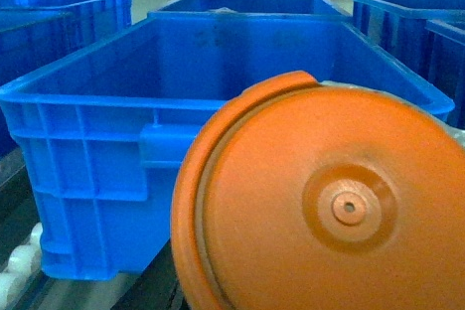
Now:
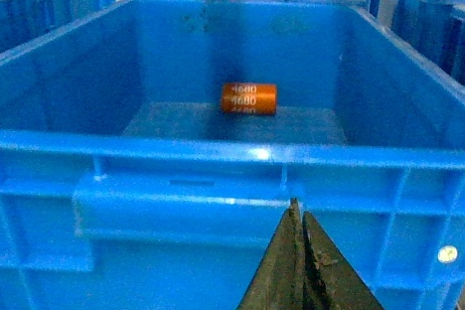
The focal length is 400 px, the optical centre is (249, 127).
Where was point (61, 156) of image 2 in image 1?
[130, 112]
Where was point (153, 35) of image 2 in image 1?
[171, 48]
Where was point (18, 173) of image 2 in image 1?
[99, 126]
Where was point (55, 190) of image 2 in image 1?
[125, 137]
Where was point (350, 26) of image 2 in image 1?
[339, 38]
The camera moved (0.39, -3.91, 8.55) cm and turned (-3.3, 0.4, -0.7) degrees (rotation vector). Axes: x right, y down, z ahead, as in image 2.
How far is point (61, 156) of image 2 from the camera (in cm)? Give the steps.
In image 1: (130, 112)
Lens distortion: small
Without the rotation = (130, 112) rotated by (3.3, -0.4, 0.7) degrees = (127, 87)
Shift in y = 87 − 156 = -69 px
Pixels from centre = 87 − 127 = -40 px
Depth = (focal length × move down − pixels from centre × move ahead) / shift = (400 × (-3.91) − (-40) × 8.55) / (-69) = (-1564 − (-342)) / (-69) = -1222 / (-69) = 17.7 cm
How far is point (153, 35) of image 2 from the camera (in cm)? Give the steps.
In image 1: (171, 48)
Lens distortion: small
Without the rotation = (171, 48) rotated by (3.3, -0.4, 0.7) degrees = (168, 23)
Shift in x = 168 − 153 = 15 px
Pixels from centre = 168 − 249 = -81 px
Depth = (focal length × move right − pixels from centre × move ahead) / shift = (400 × 0.39 − (-81) × 8.55) / 15 = (156 − (-692.55)) / 15 = 848.55 / 15 = 56.6 cm
